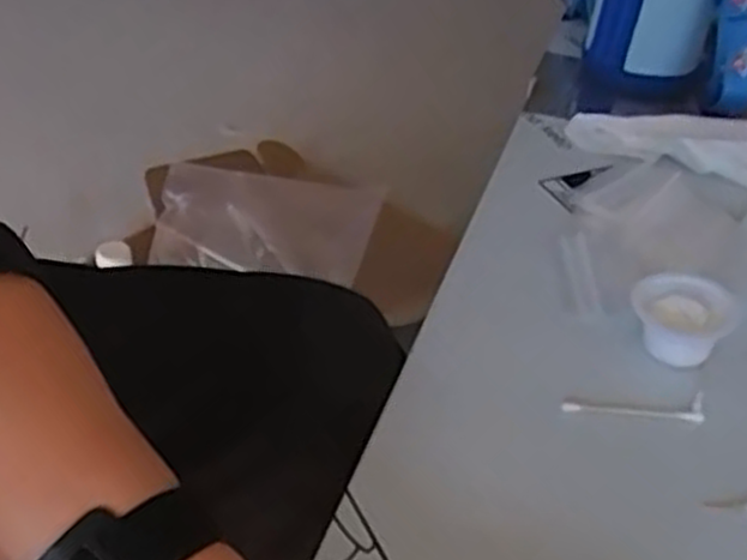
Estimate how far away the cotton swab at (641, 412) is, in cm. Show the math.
Edges: (561, 409), (704, 416)
Actual size: about 7.1 cm
Size in the image = sqrt((704 - 561)^2 + (416 - 409)^2) = 143 px
Focal length: about 900 px
Depth = focal length * actual size / size in the image = 900 * 7.1 / 143 = 44.7 cm
